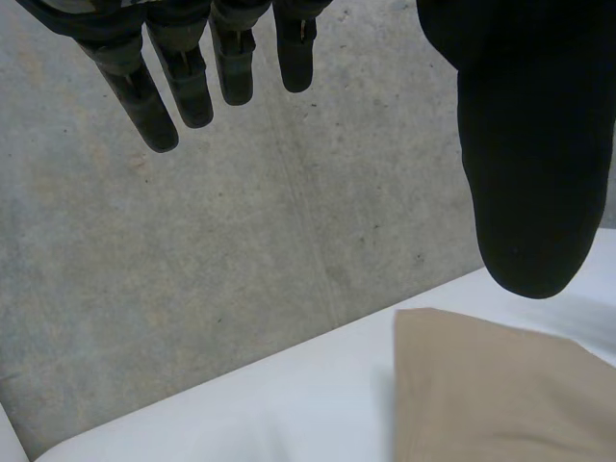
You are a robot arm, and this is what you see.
Operator: In this picture, how far from the camera is the point at 243,139? No need to be exact.
Robot: 67 centimetres.
Operator: Where along the depth axis is the point at 273,397, counting from the camera? No need to be exact.
Robot: 61 centimetres.
Operator: The point at 200,308: less than 120 centimetres from camera?
Robot: Yep.
Operator: If you measured straight from the point at 200,308 to the point at 243,139 with a ruler, what would you get? No need to be exact.
Robot: 31 centimetres.
Operator: Check whether the distance from the camera to the point at 199,295 exceeds 50 centimetres.
Robot: Yep.
